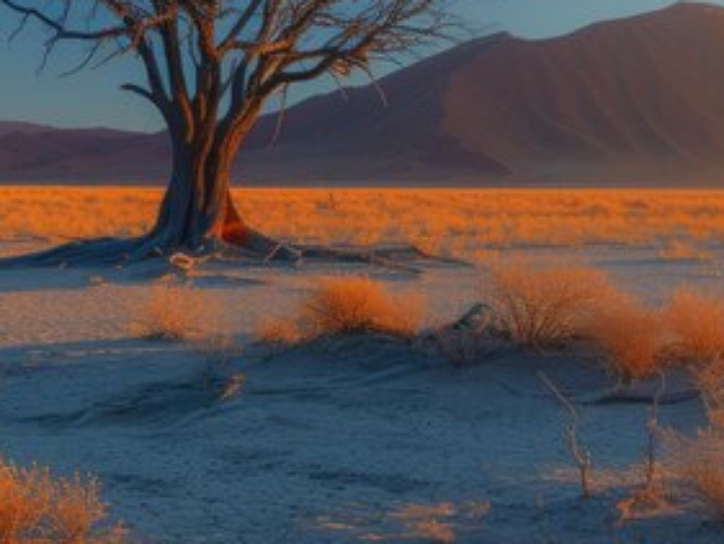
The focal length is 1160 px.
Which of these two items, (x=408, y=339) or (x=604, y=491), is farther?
(x=408, y=339)

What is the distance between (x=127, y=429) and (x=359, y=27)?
1314 cm

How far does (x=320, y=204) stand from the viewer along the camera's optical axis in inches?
1951

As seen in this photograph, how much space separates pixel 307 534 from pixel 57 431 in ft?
10.1

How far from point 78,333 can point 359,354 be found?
161 inches

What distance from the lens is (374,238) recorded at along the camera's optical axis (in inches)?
1166

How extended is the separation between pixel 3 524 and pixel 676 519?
10.5 feet

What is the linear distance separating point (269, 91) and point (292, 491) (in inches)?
591

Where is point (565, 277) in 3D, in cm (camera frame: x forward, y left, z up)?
(992, -176, -5)

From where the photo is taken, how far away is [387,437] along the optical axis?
8.08m

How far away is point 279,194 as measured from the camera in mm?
66172

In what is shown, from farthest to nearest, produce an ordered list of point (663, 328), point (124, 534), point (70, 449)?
point (663, 328), point (70, 449), point (124, 534)

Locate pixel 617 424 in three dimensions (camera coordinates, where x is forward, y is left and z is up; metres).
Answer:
(8.15, -1.82, -1.09)

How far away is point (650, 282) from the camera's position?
60.3 feet

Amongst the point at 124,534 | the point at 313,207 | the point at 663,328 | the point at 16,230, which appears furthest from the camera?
the point at 313,207

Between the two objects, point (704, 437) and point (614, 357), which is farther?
point (614, 357)

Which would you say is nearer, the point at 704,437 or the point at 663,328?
the point at 704,437

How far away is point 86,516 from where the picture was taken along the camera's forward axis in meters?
5.65

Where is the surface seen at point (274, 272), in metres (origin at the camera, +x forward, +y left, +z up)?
(19.67, 1.43, 0.01)

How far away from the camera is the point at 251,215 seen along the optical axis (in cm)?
4075

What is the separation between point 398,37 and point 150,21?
14.0 feet

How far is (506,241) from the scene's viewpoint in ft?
90.1

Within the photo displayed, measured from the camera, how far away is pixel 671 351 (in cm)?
968
